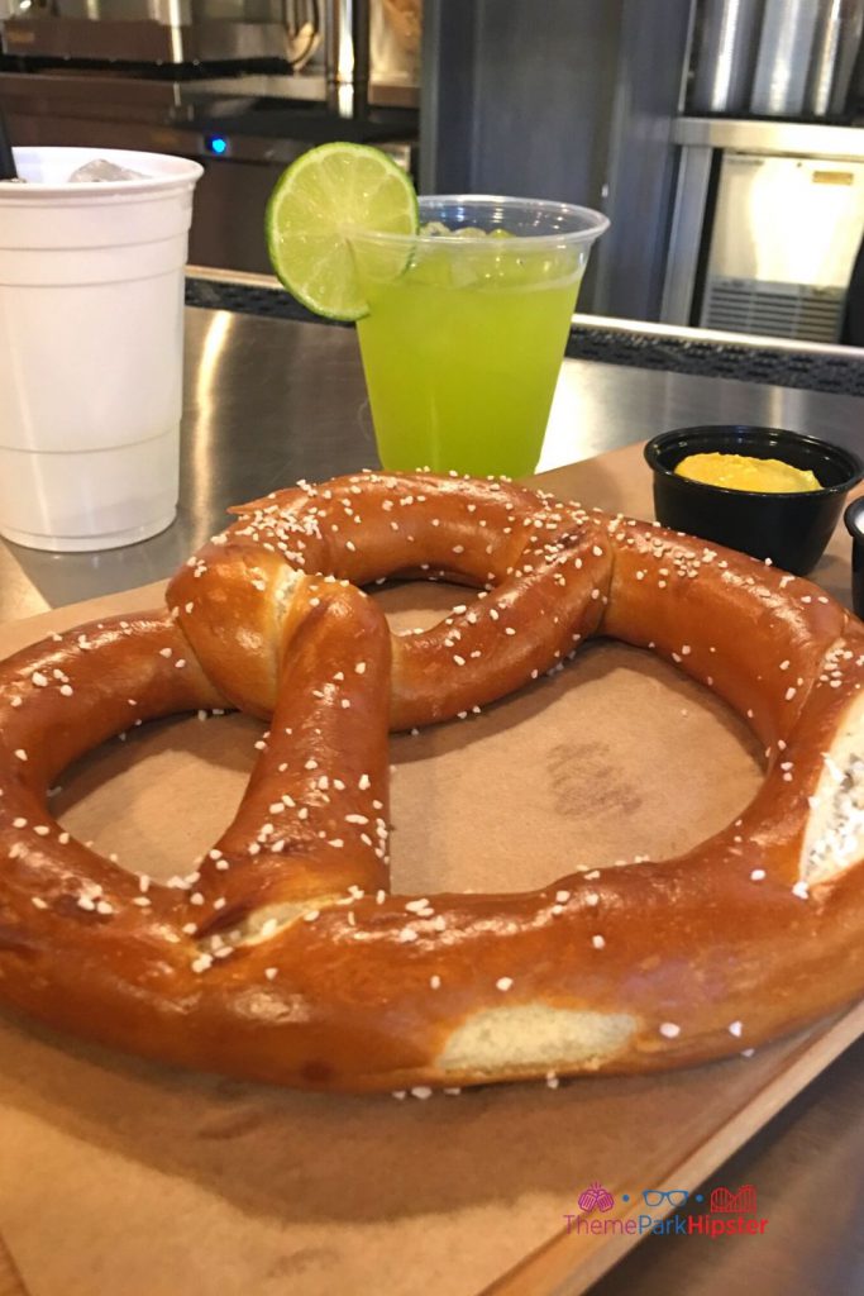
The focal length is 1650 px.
Would you mind estimating how wide the lime rind is?
Answer:
About 5.4 centimeters
Estimate the physical length of the yellow mustard from the picture.
Answer:
About 4.5 centimeters
What is the direct line distance between the lime rind at (332, 220) and the yellow mustard at (746, 473)?
Answer:
About 15.6 centimeters
